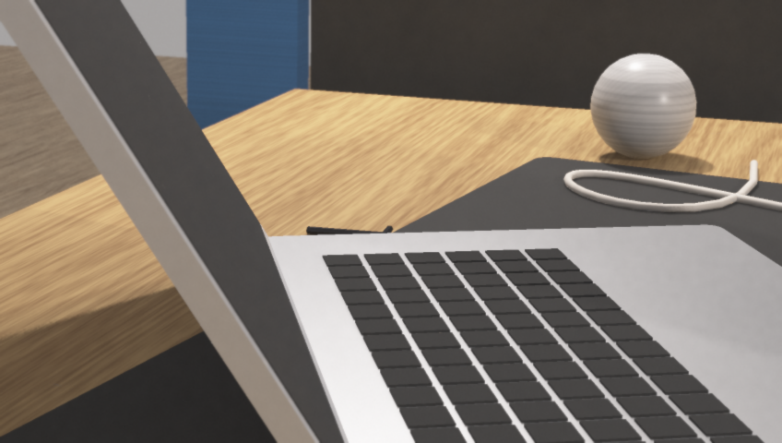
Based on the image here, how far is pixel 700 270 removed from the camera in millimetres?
682

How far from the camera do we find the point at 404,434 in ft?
1.609

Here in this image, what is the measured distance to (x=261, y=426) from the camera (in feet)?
1.724

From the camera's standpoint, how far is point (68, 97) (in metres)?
0.352

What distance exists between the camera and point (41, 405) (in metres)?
0.541

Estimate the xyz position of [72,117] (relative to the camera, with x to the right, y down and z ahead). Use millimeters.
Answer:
(-74, -24, 353)

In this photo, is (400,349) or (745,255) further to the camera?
(745,255)

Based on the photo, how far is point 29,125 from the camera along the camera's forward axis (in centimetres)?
434.0

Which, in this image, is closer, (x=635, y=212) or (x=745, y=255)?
(x=745, y=255)

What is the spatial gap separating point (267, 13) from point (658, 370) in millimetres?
2158

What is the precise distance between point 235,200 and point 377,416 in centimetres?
16.2

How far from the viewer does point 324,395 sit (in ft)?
1.607

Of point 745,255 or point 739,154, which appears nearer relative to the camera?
point 745,255

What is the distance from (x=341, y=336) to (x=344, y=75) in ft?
2.310

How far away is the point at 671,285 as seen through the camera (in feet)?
2.162

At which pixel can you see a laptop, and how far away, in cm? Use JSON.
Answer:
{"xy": [420, 298], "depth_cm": 63.0}

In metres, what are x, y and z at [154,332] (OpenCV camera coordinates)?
(-0.097, 0.045, 0.621)

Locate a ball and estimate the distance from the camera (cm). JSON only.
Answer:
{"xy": [643, 106], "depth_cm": 93.7}
